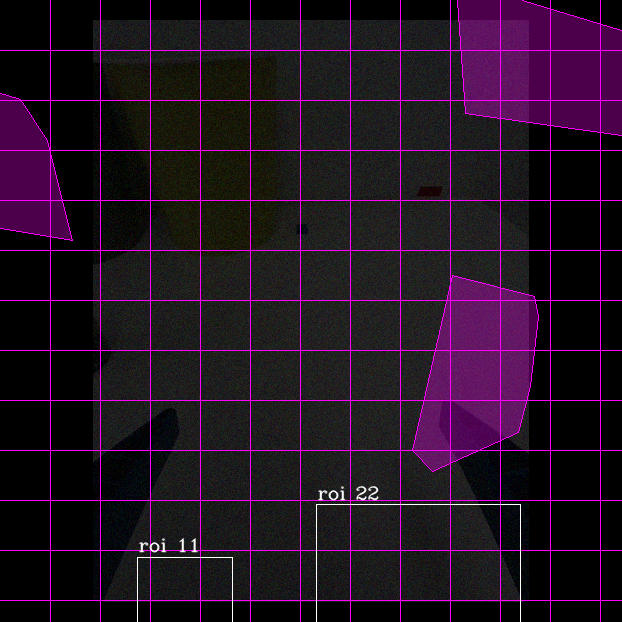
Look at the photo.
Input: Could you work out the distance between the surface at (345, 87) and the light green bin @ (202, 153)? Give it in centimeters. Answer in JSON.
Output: {"result_cm": 27}
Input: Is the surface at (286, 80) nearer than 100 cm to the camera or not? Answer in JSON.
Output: {"result": true}
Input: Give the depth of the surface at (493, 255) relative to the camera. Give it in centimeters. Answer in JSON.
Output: {"result_cm": 48}
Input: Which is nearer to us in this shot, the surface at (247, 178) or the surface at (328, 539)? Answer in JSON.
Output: {"result": "surface at (328, 539)"}
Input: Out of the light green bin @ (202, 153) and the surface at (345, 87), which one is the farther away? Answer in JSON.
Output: {"result": "surface at (345, 87)"}
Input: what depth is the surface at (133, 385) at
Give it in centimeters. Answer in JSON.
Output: {"result_cm": 31}
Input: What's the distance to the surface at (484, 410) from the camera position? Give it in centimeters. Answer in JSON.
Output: {"result_cm": 28}
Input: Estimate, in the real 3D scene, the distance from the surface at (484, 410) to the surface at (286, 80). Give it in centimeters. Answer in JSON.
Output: {"result_cm": 52}
